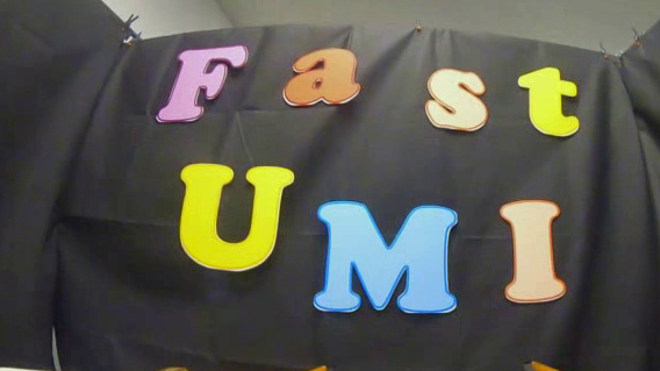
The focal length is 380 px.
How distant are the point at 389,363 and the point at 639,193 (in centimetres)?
86.5

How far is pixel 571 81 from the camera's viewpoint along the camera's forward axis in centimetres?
103.5

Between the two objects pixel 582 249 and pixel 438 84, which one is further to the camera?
pixel 438 84

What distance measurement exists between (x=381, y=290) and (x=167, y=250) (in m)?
0.588

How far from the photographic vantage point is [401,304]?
2.696 ft

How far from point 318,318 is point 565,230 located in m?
0.684

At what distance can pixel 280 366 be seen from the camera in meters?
0.811

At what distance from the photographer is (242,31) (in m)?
1.194

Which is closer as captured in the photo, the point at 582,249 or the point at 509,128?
the point at 582,249

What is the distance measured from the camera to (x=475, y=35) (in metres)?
1.151

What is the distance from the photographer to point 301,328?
2.755 feet

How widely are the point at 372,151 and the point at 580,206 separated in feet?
1.963

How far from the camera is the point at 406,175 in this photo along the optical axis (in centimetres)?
94.9

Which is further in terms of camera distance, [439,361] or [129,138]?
[129,138]

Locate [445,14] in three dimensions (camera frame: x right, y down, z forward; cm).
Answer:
(75.1, -143.2, 236.3)

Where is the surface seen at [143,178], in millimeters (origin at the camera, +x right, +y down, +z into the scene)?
(-568, -34, 1022)

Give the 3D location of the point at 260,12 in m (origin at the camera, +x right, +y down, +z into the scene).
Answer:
(-0.653, -1.590, 2.733)

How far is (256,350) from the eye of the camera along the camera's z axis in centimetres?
83.4

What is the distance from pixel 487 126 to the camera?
988 millimetres

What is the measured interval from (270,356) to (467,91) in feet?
3.284

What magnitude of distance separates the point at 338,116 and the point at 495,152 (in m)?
0.453
